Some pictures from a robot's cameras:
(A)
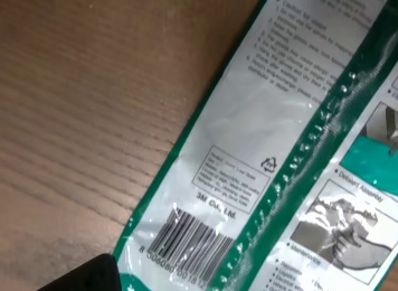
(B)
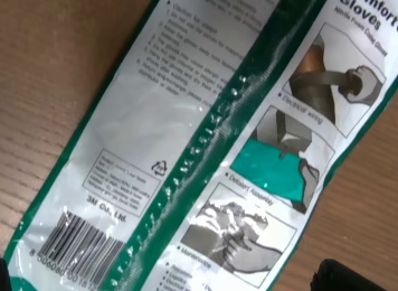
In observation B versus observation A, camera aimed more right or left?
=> right
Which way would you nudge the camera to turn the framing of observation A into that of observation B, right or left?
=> right
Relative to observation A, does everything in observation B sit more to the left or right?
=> left
